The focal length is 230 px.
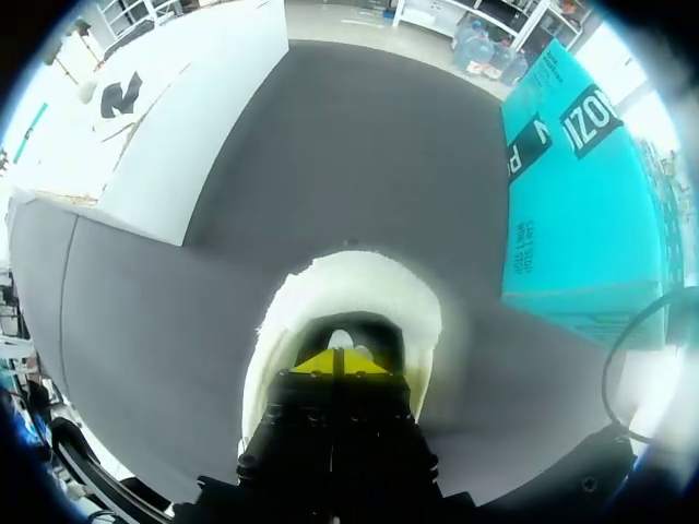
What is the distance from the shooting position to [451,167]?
0.619 ft

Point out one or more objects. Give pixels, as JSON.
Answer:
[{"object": "teal box", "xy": [567, 207]}]

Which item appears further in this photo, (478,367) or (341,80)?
(341,80)

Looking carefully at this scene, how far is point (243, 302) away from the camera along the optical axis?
161 millimetres

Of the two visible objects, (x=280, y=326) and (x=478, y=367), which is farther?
(x=478, y=367)

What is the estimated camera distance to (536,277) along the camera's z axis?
0.423 feet

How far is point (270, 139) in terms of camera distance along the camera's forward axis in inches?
7.17

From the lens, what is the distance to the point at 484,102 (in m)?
0.212

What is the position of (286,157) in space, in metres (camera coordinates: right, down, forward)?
(-0.048, -0.091, 0.180)

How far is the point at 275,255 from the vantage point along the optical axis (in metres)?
0.167

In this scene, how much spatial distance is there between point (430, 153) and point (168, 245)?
0.256 m

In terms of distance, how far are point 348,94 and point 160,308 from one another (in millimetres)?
278

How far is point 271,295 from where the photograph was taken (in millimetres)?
163

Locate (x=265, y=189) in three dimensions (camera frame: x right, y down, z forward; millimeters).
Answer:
(-62, -60, 175)

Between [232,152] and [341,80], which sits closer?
[232,152]

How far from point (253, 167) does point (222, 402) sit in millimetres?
202

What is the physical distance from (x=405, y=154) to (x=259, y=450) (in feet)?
0.733

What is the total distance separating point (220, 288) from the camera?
16.1cm
